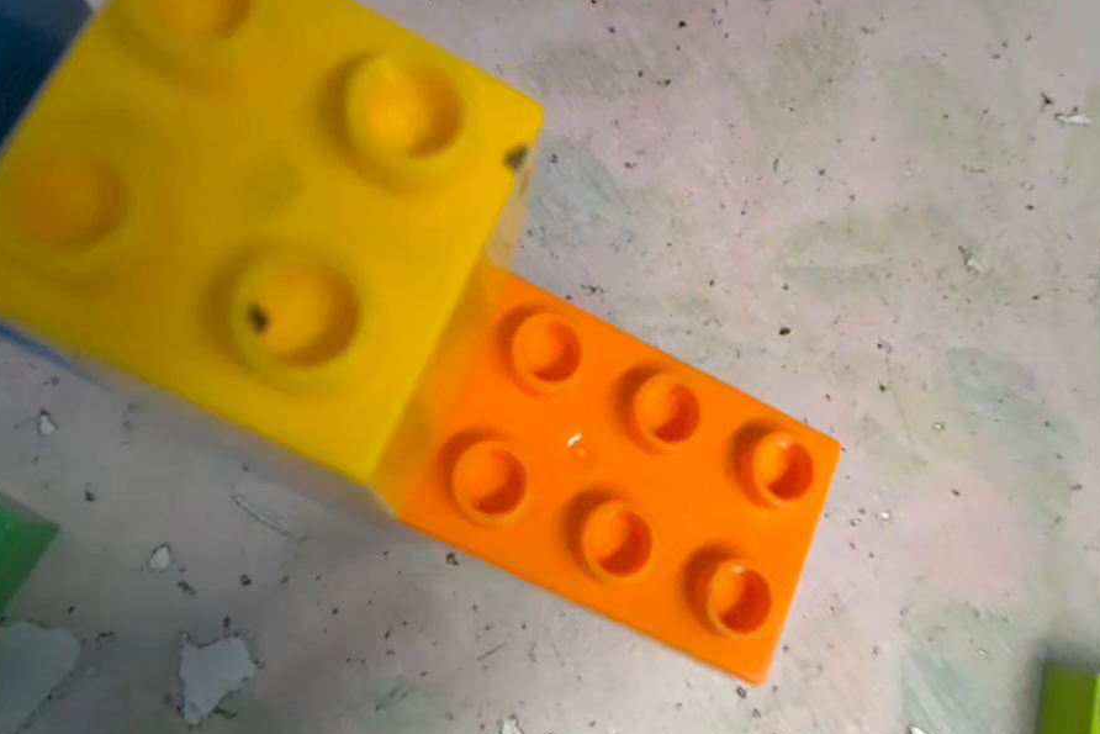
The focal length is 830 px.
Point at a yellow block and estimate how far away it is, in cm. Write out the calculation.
Position in the image: (242, 202)
Endpoints: (148, 384), (355, 3)
Size in the image = √((355 - 148)² + (384 - 3)²) = 434 px
True size ≈ 3.1 cm
Distance from the camera = focal length × true size / size in the image = 830 × 3.1 / 434 = 5.9 cm
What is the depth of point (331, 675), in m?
0.176
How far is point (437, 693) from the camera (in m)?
0.179
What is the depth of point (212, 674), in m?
0.171
